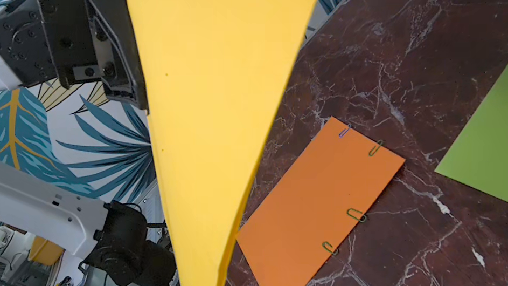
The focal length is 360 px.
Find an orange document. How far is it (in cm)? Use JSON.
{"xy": [342, 170], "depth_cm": 43.5}
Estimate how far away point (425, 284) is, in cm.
30.3
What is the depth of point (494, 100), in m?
0.34
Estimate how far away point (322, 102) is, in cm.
53.8
